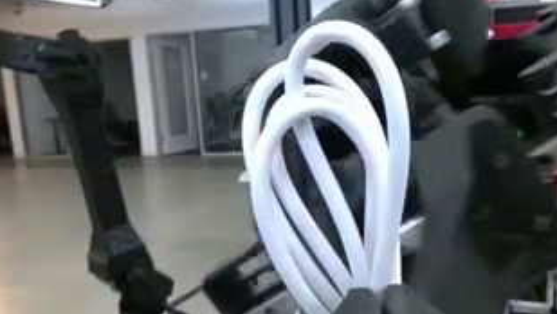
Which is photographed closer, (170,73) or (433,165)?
(433,165)

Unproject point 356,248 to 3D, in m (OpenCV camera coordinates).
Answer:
(0.015, 0.017, 0.107)

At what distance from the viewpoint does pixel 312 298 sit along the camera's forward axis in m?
0.109

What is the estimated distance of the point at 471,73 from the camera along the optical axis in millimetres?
268

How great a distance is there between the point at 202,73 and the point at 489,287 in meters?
5.835

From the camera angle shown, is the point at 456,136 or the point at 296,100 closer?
the point at 296,100

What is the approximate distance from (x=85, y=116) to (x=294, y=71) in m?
0.646

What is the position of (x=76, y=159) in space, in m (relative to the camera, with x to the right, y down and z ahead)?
(-0.244, 0.005, 0.728)

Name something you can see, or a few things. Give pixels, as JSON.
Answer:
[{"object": "coiled white cable", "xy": [325, 179]}]

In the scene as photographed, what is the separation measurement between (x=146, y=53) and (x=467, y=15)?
591.8 centimetres

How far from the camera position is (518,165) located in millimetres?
175

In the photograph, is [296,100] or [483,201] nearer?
[296,100]

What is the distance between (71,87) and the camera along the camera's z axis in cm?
69.2

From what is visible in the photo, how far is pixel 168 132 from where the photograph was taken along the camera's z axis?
598.5 cm

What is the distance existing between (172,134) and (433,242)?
592.0 centimetres

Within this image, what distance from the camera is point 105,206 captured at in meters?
0.735

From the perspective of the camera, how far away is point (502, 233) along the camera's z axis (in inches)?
6.89

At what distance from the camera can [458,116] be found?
0.180m
